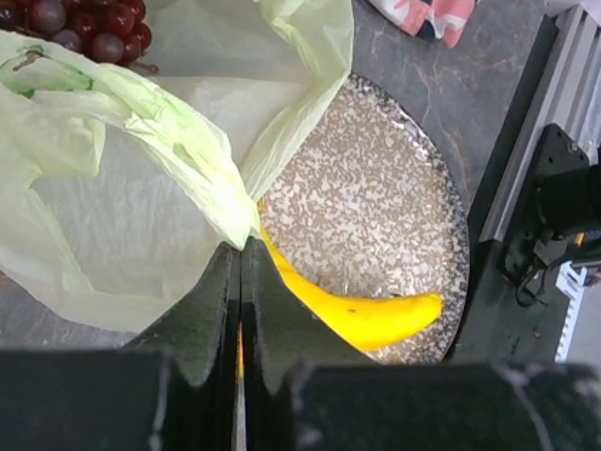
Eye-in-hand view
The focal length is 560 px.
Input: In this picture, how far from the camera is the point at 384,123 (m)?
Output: ~0.497 metres
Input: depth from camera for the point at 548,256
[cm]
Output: ~57.9 centimetres
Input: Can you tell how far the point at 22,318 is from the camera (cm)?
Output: ~32.8 centimetres
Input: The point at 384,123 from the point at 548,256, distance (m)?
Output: ~0.224 metres
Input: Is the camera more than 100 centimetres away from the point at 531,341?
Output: nope
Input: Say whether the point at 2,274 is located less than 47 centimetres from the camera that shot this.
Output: yep
